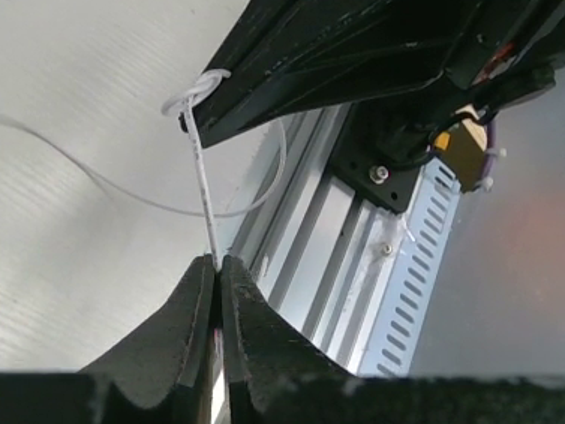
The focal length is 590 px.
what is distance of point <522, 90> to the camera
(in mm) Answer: Approx. 382 millimeters
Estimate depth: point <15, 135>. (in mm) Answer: Approx. 308 millimeters
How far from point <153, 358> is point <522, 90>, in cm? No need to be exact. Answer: Approx. 36 centimeters
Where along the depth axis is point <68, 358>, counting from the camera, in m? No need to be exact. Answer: Approx. 0.29 meters
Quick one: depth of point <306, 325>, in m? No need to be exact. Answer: Approx. 0.38 meters
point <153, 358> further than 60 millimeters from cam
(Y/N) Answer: Y
